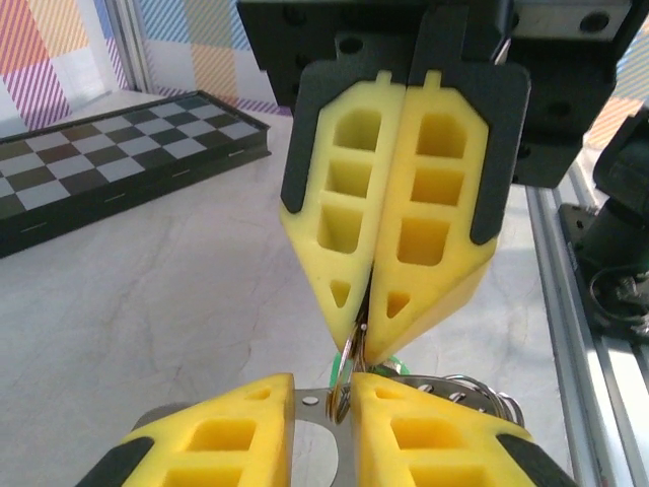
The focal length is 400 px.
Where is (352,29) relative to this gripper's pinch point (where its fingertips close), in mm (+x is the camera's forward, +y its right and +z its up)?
(11, 8, 92)

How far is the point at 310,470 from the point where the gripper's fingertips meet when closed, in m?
0.190

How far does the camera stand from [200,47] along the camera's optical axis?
2.390 feet

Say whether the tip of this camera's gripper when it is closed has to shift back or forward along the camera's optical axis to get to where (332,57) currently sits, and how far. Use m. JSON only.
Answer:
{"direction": "forward", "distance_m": 0.021}

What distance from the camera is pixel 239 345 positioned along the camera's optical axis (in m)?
0.319

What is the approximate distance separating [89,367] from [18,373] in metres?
0.050

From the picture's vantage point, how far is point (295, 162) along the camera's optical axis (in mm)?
95

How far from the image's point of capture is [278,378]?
0.086 m

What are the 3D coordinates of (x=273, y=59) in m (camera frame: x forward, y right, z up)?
(0.120, -0.014, 0.056)

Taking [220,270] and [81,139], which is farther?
[81,139]

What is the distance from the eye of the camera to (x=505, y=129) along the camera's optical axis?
84 mm

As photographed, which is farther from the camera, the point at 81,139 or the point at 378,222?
the point at 81,139

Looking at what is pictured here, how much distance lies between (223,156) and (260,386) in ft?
1.500

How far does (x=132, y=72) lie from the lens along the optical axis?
0.766 meters

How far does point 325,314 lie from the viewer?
9.1cm

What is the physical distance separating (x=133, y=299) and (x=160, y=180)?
165 mm

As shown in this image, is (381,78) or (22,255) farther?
(22,255)

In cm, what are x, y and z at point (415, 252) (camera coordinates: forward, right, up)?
(9.5, 2.3, -0.2)

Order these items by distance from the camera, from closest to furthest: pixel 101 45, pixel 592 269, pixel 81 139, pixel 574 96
pixel 574 96, pixel 592 269, pixel 81 139, pixel 101 45

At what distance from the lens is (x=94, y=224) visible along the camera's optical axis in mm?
429

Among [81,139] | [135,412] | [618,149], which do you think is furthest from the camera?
[81,139]

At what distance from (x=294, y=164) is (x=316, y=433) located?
0.226m

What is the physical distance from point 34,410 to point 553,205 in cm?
56.2

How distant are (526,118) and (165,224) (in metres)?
0.388

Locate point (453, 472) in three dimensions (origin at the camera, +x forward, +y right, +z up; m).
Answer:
(0.059, 0.020, -0.034)

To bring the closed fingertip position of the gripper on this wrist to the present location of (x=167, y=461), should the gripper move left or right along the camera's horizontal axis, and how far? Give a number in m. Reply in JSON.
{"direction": "left", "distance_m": 0.023}

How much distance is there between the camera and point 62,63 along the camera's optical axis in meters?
0.635
